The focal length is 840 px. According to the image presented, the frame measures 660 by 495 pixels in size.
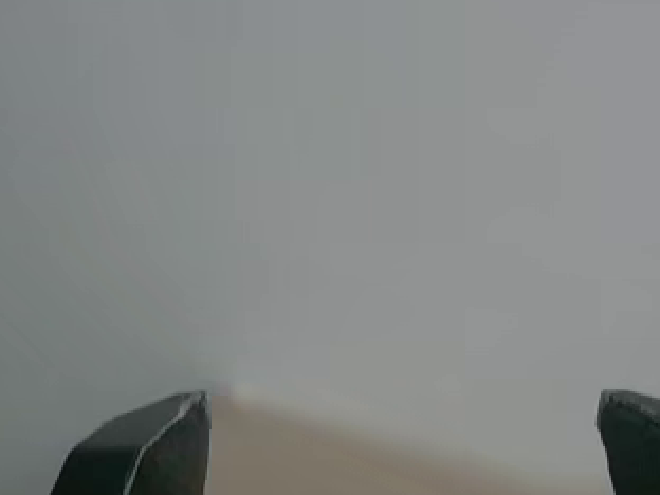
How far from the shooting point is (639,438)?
0.089m

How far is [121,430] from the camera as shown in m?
0.081

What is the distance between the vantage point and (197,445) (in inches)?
3.72

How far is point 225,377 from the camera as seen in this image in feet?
2.063

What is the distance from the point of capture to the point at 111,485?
6.9 centimetres
